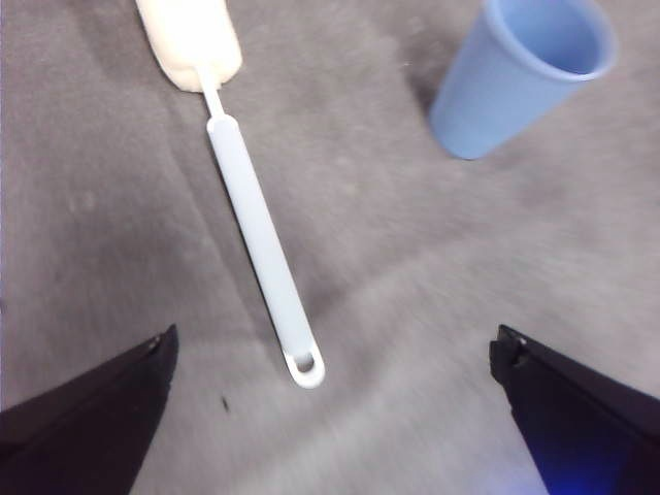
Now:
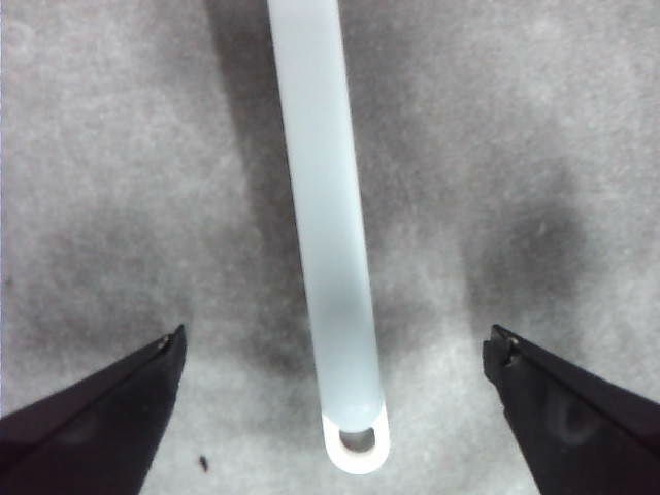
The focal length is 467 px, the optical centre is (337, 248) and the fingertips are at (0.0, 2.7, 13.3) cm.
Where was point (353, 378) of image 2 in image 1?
[295, 326]
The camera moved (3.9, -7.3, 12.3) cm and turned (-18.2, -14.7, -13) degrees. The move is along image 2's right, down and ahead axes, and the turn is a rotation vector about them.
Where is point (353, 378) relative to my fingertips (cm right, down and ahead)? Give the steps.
Match in image 1: (295, 326)
Lens distortion: small
With the camera's turn undone = (295, 326) rotated by (18.2, 14.7, 13) degrees = (416, 179)
Parallax in y = 179 − 378 = -199 px
Pixels from centre = 179 − 248 = -69 px
Depth = (focal length × move down − pixels from centre × move ahead) / parallax = (467 × (-7.3) − (-69) × 12.3) / (-199) = (-3409.1 − (-848.7)) / (-199) = -2560.4 / (-199) = 12.9 cm
Right of the camera = (x − centre x) × depth / focal length = (353 − 337) × 12.9 / 467 = 0.4 cm
Down from the camera = (y − centre y) × depth / focal length = (378 − 248) × 12.9 / 467 = 3.6 cm
From the fingertips = (right, down, depth) − fingertips = (0.4, 3.6, 12.9) − (0.0, 2.7, 13.3) = (0.4, 0.9, -0.4) cm
Between the fingers? yes
